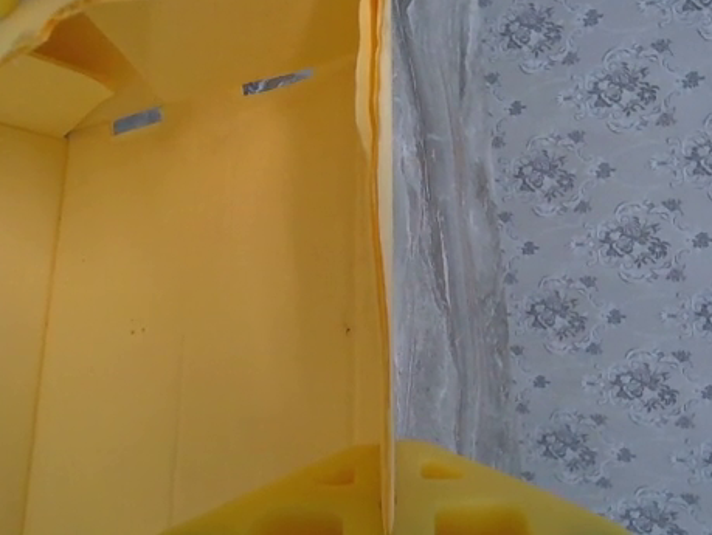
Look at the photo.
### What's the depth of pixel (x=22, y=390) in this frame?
0.148 metres

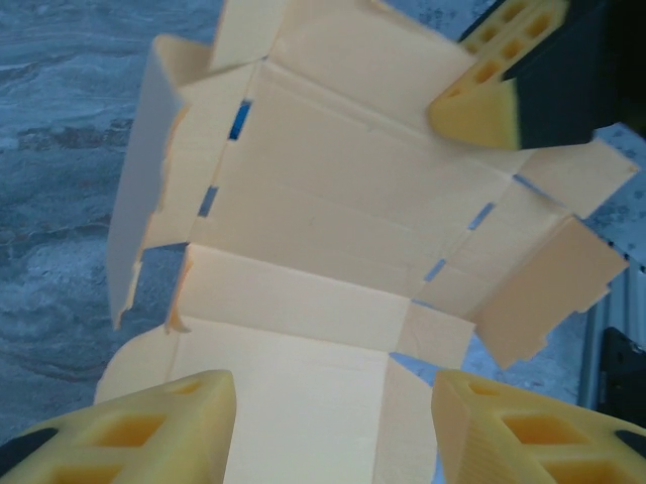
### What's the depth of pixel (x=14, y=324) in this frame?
0.233 metres

